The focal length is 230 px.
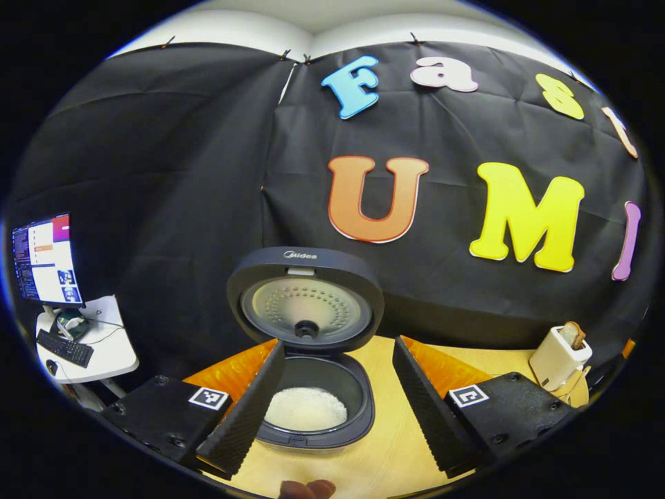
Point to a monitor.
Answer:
(46, 260)

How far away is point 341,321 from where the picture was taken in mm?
334

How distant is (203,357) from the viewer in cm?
75.2

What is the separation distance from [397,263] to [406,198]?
0.205m

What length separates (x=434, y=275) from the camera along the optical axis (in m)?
0.534

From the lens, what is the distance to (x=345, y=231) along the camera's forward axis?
2.179ft

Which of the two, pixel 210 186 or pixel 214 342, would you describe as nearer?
pixel 210 186

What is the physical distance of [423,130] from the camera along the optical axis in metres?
0.523

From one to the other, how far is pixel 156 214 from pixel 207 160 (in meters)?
0.286

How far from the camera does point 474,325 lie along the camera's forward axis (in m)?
0.500

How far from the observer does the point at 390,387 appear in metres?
0.411

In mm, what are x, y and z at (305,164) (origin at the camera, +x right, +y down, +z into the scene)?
(-100, -353, 746)

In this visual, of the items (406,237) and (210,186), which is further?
(210,186)

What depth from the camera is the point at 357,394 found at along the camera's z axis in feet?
0.947

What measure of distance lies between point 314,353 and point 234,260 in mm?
576

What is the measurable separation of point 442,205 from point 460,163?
146 mm

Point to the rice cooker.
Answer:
(316, 415)

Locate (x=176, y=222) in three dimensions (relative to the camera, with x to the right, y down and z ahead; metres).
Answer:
(-0.555, -0.111, 0.629)
